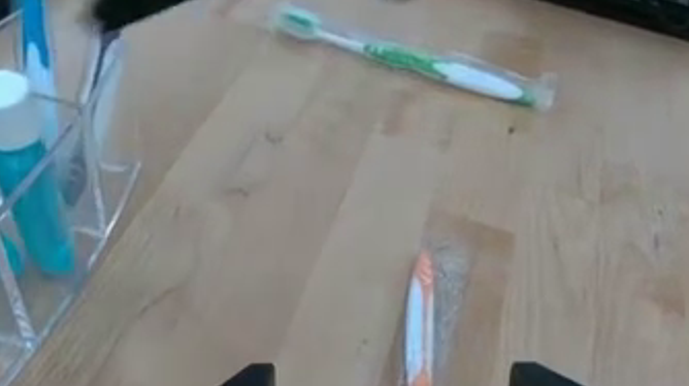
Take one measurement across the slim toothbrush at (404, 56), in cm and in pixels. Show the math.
True size ≈ 19.7 cm
Opposite edges: (275, 15), (546, 103)
Apparent size = sqrt((546 - 275)^2 + (103 - 15)^2) = 285 px
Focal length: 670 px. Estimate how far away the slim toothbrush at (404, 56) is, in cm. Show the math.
Depth = focal length * true size / apparent size = 670 * 19.7 / 285 = 46.3 cm
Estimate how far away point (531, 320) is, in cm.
32.6
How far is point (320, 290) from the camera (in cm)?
32.2
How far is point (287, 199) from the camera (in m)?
0.36
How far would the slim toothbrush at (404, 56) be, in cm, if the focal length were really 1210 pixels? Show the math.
Depth = focal length * true size / apparent size = 1210 * 19.7 / 285 = 83.6 cm
